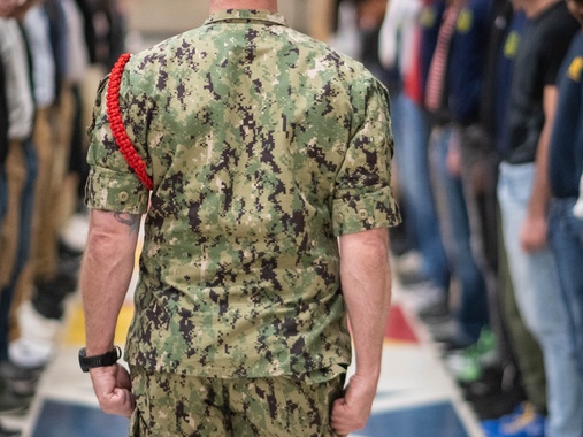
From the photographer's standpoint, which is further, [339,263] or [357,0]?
[357,0]

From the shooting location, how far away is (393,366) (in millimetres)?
12807

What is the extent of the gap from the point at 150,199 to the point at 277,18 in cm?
42

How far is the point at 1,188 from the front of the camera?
10.0m

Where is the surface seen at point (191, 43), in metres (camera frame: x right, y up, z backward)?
(-0.18, 0.31, -5.00)

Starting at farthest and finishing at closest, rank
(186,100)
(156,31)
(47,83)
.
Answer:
(156,31), (47,83), (186,100)

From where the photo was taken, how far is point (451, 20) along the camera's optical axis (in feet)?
42.9

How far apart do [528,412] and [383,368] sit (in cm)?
226

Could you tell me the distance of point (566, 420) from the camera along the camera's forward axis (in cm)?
936

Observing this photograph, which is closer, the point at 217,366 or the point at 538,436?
the point at 217,366

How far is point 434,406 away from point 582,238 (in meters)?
3.46

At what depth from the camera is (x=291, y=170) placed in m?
5.01

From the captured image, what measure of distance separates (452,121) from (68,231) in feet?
22.9

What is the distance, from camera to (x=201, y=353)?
16.5 ft

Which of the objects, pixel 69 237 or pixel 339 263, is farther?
pixel 69 237

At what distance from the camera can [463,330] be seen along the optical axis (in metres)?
13.2

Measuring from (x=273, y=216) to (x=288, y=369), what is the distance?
279 mm

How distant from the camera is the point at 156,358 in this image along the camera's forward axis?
510 centimetres

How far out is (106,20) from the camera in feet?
63.5

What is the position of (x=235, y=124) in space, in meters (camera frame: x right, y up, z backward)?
(-0.10, 0.17, -4.99)

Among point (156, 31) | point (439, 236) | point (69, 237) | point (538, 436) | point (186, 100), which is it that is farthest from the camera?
point (156, 31)

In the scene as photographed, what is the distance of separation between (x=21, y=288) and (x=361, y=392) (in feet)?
25.8

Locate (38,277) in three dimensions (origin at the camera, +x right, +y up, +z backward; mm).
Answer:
(-1393, -326, -15346)
